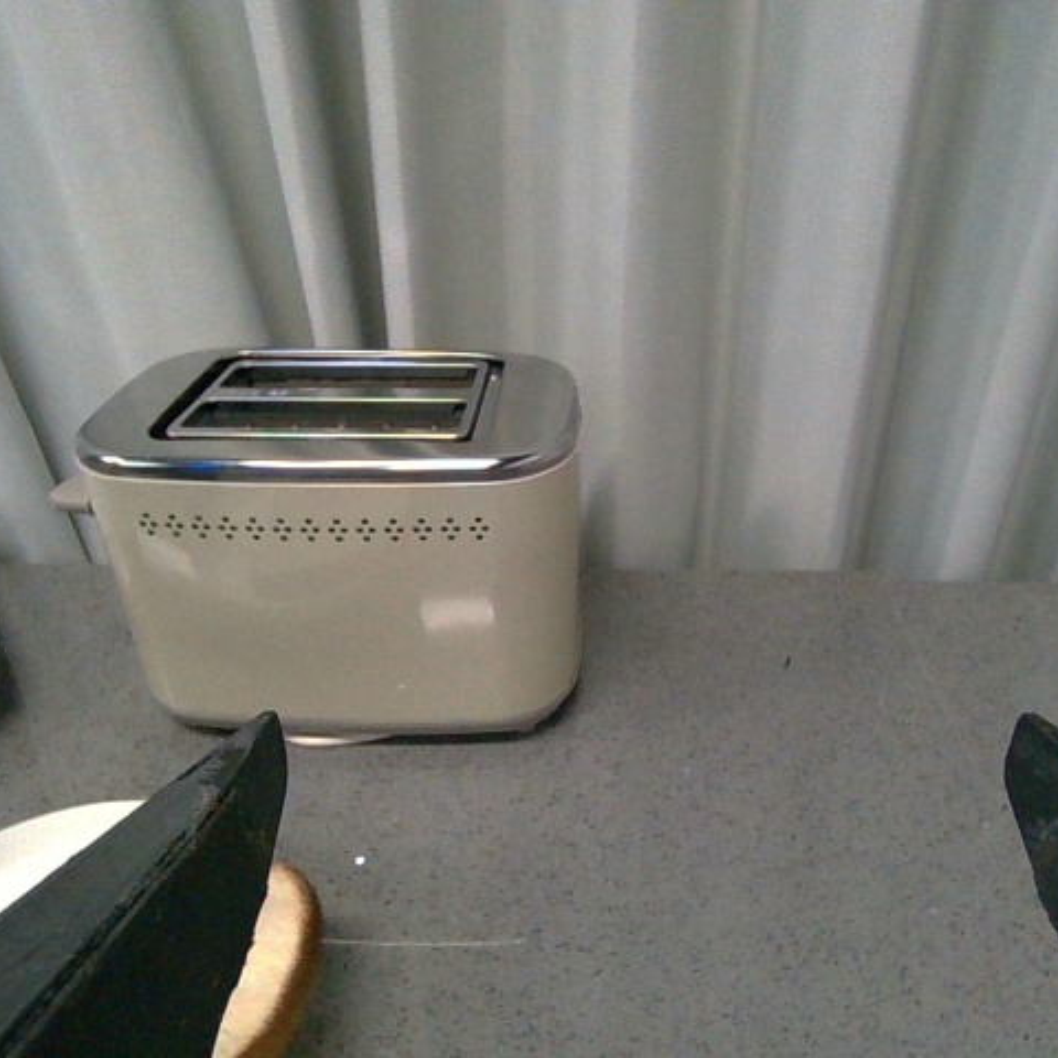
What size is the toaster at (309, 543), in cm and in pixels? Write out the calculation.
Actual size ≈ 23.3 cm
Edges: (106, 543), (576, 543)
Size in pixels = 576 - 106 = 470 px
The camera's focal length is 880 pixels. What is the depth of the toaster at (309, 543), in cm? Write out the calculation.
Depth = focal length · actual size / size in pixels = 880 · 23.3 / 470 = 43.6 cm
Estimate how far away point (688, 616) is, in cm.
60.4
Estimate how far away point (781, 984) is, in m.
0.370
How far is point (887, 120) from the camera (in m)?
0.487
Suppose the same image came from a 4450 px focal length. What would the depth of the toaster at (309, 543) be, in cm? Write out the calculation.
Depth = focal length · actual size / size in pixels = 4450 · 23.3 / 470 = 220.6 cm
